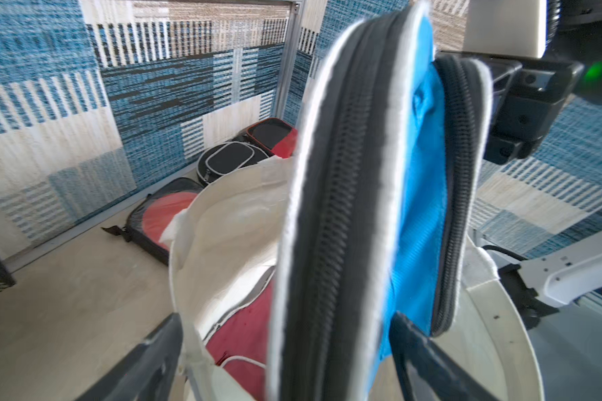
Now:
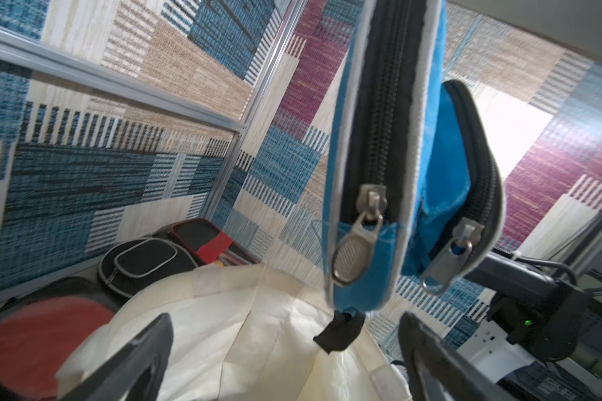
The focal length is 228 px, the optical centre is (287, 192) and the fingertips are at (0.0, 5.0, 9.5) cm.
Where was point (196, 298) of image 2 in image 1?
[266, 187]
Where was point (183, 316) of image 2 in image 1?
[255, 202]
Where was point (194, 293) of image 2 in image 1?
[262, 183]
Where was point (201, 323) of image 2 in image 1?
[273, 208]
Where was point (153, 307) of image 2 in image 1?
[229, 196]
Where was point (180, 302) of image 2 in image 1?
[252, 191]
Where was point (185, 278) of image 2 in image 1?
[252, 170]
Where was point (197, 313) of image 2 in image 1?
[268, 199]
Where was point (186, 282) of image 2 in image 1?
[253, 174]
